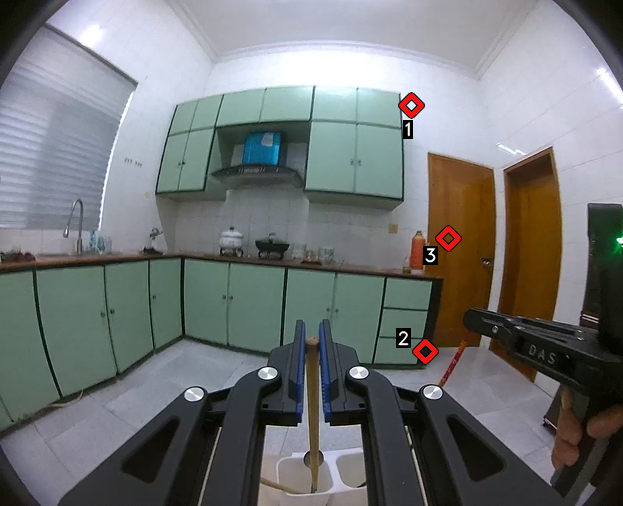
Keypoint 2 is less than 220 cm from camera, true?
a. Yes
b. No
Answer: a.
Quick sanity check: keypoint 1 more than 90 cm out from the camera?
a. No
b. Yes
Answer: b.
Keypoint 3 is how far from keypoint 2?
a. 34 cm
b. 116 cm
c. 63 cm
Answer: b.
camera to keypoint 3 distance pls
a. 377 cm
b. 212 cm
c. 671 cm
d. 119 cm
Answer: b.
